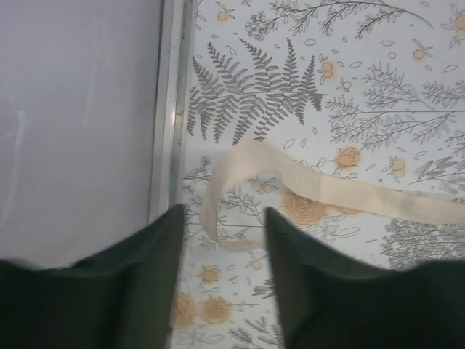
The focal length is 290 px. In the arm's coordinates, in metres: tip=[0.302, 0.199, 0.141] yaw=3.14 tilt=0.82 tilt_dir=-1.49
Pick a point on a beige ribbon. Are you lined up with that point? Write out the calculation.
Beige ribbon: pixel (251, 158)
Going straight down, the gripper lands at: (238, 188)
Gap right in the image ≈ 0.012 m
Gap up in the image ≈ 0.028 m
Image right, in the arm's axes = (cos(yaw), sin(yaw)) = (cos(3.14), sin(3.14)) = (-1.000, 0.002)
Image up, in the arm's axes = (-sin(yaw), cos(yaw)) = (-0.002, -1.000)
Move = gap right · image right + gap up · image up = 0.012 · (-1.000, 0.002) + 0.028 · (-0.002, -1.000) = (-0.012, -0.028) m
Goal = tip + move = (0.302, 0.199) + (-0.012, -0.028) = (0.290, 0.171) m
Distance to move = √((-0.012)² + (-0.028)²) = 0.030 m
Lined up (within 0.02 m)? 0.030 ≥ 0.02, so no
